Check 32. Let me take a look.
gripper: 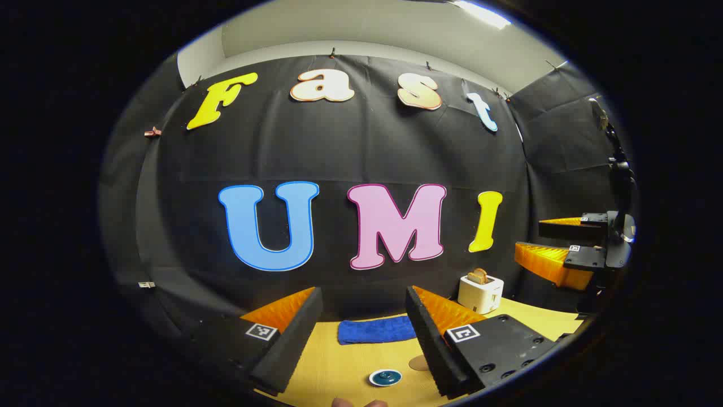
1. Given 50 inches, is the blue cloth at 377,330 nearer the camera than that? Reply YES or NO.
YES
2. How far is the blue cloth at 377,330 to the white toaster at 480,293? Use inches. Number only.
17.3
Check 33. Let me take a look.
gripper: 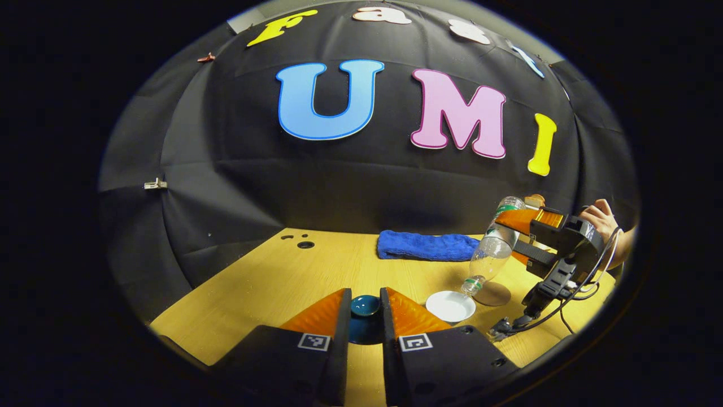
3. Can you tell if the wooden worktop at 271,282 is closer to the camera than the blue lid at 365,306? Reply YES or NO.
NO
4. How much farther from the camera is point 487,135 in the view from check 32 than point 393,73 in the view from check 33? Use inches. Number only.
10.6
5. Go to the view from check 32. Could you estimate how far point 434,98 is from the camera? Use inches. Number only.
24.6
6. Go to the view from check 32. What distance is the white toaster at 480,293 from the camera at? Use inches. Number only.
21.2
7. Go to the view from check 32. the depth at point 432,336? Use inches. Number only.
2.7
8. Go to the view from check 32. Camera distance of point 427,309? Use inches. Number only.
3.9
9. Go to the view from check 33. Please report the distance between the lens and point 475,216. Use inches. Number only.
22.8
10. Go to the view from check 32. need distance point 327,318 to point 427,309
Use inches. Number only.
27.4
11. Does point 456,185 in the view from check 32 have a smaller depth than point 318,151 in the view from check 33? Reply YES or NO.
NO
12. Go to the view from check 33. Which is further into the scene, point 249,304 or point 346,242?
point 346,242
